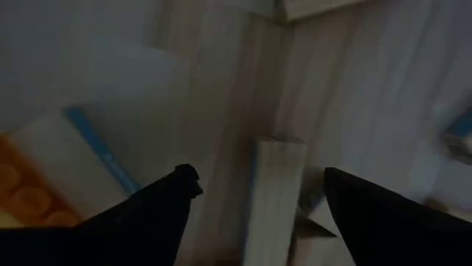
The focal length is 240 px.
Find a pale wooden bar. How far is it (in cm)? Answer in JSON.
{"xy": [274, 196], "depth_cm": 12.3}
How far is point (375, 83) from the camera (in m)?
0.129
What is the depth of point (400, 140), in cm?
14.0
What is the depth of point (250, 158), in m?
0.130
